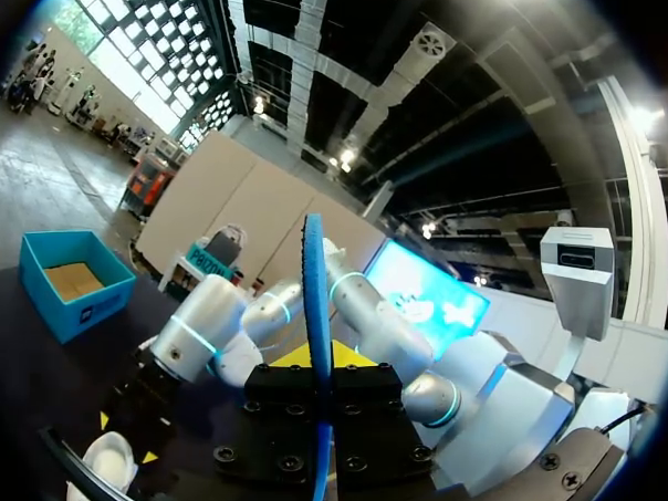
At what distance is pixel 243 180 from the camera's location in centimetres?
223.6

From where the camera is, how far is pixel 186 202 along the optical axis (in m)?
2.14

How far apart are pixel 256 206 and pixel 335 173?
577.3cm

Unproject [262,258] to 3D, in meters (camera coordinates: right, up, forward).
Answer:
(-0.683, -0.074, 2.174)

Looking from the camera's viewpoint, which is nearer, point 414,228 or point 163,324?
point 163,324

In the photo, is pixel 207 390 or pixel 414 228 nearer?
pixel 207 390

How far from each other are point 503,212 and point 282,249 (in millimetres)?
5496

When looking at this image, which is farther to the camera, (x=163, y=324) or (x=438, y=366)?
(x=163, y=324)

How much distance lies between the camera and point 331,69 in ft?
12.09

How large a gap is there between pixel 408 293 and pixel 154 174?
4.31 meters

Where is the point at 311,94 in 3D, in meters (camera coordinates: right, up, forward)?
(-0.534, 3.917, 4.916)

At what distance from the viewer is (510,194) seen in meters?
4.13

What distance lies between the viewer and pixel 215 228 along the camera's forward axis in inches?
84.88

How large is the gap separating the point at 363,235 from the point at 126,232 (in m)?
3.24

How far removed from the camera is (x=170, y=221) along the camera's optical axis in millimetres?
2098

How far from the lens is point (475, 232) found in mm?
6161

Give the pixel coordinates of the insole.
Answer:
[316,302]

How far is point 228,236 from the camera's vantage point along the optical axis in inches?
70.50
